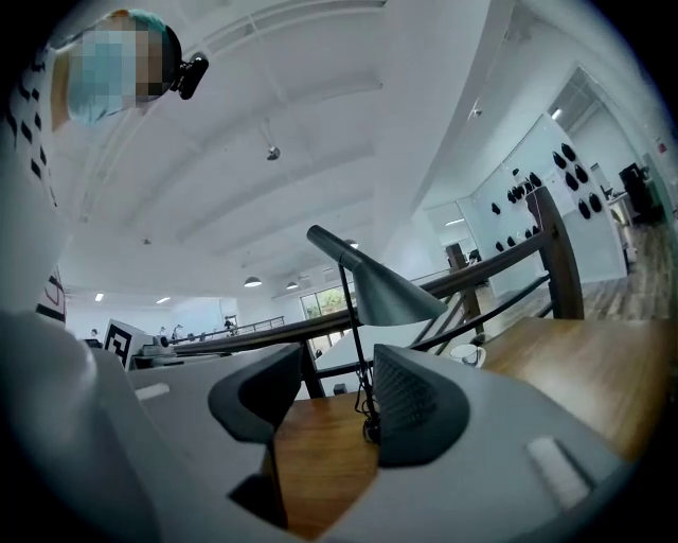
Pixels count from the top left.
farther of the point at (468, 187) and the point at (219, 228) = point at (219, 228)
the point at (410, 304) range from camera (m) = 0.23
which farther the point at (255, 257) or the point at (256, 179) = point at (255, 257)
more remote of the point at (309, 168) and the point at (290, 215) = point at (290, 215)
